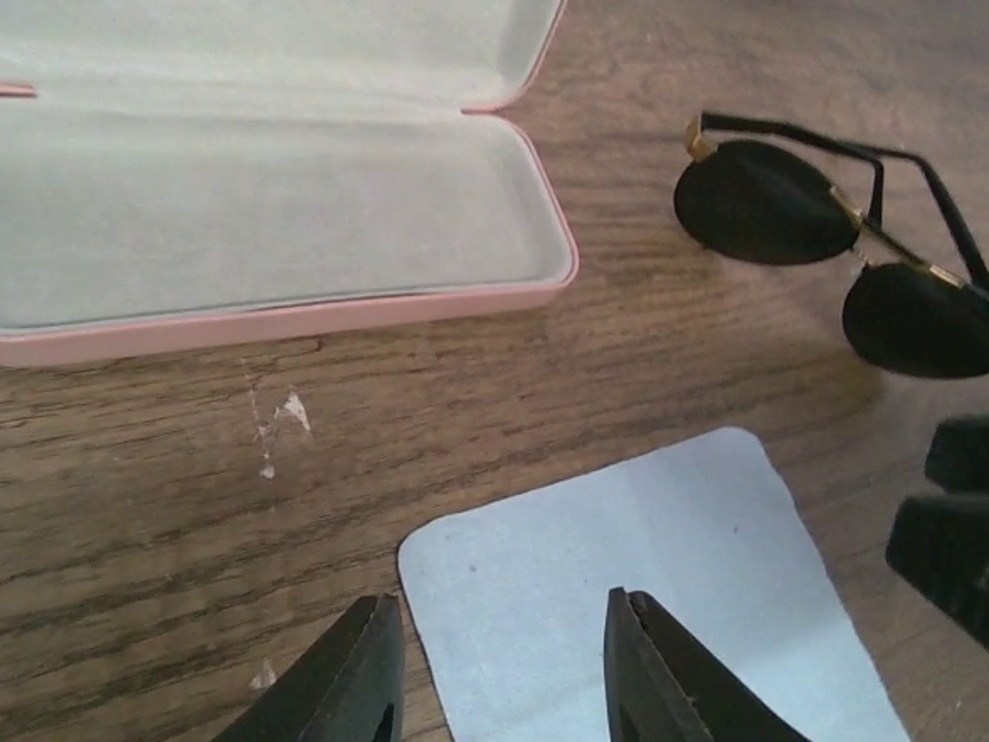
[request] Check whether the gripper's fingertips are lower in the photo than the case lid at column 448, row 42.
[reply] yes
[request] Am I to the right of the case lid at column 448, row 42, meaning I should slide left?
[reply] yes
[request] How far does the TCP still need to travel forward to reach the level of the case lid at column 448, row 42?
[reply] 6.2 inches
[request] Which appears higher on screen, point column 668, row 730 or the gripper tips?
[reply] the gripper tips
